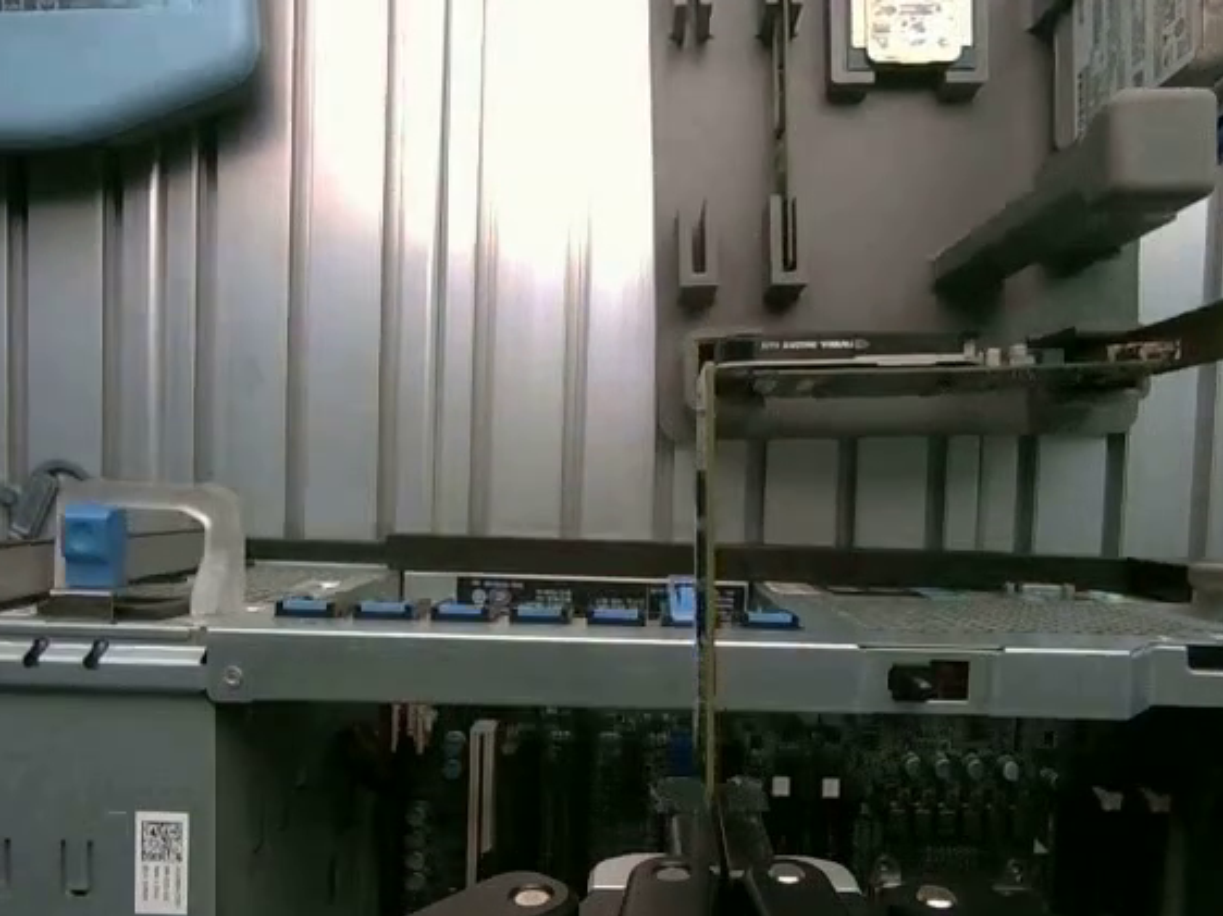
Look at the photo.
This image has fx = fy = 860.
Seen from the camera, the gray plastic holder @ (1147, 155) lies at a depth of 23 centimetres.
